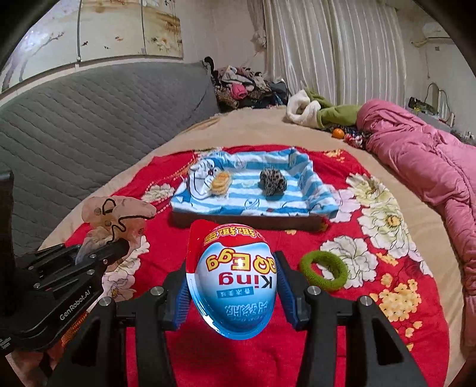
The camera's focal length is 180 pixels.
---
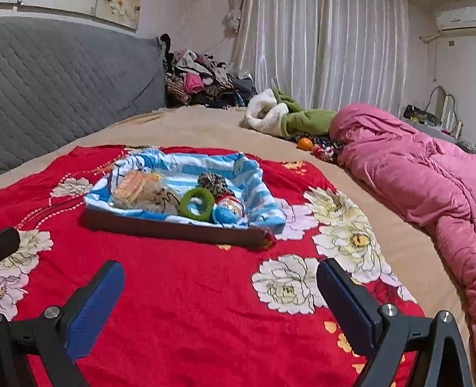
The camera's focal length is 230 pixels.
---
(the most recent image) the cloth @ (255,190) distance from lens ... 44 centimeters
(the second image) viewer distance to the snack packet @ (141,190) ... 40 centimeters
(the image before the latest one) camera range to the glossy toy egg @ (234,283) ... 7 centimeters
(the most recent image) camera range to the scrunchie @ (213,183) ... 46 centimeters
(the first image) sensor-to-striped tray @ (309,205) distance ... 36 centimeters
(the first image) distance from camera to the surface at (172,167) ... 61 centimeters
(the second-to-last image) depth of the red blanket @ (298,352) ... 16 centimeters
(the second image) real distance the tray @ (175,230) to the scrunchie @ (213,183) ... 15 centimeters
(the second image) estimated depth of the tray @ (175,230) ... 34 centimeters
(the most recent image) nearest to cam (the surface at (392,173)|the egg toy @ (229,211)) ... the egg toy @ (229,211)
